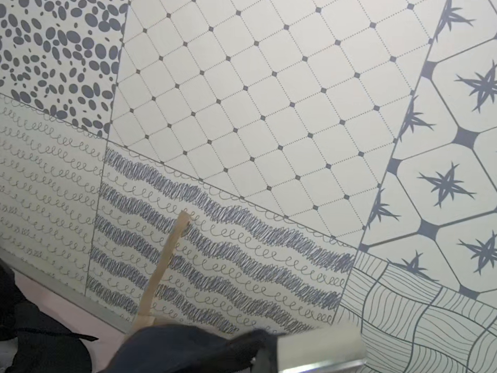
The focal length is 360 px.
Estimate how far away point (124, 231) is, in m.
0.58
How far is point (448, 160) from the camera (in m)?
0.42
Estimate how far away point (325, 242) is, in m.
0.48
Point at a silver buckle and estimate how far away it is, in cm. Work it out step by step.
Position in the image: (321, 352)
Opposite edges: (277, 363), (364, 344)
Apparent size = √((364 − 277)² + (363 − 344)²) = 89 px
Real size ≈ 1.9 cm
Distance from the camera = focal length × real size ÷ apparent size = 360 × 1.9 ÷ 89 = 7.7 cm
